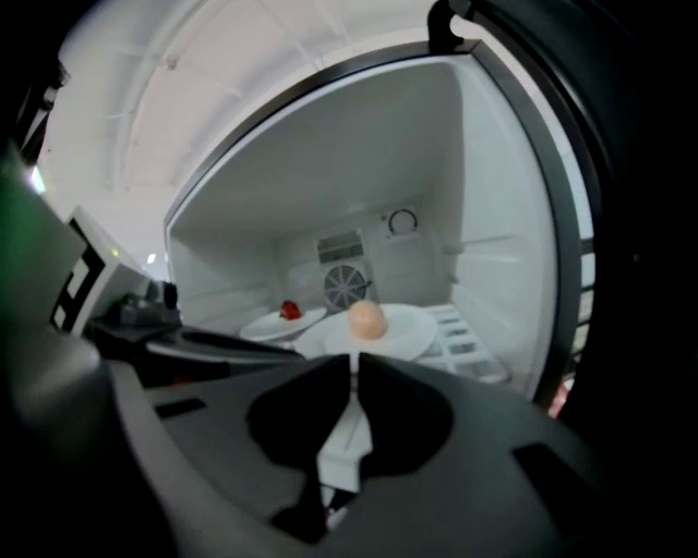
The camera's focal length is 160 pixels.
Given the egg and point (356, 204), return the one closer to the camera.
egg

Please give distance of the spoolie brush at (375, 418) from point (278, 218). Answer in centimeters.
spoolie brush not visible

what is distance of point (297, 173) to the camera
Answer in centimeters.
13.9

